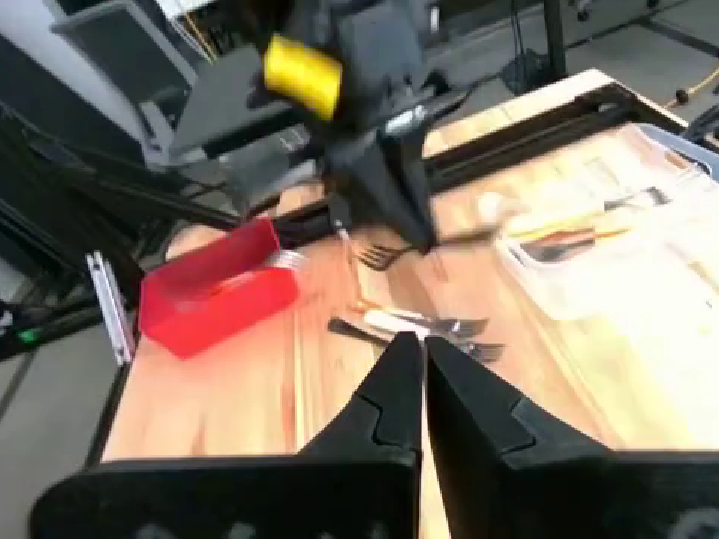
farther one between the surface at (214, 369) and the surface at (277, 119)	the surface at (277, 119)
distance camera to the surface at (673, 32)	99.5 inches
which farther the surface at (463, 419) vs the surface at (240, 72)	the surface at (240, 72)
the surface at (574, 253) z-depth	18.9 inches
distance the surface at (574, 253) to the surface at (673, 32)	111.8 inches
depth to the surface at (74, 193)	24.3 inches
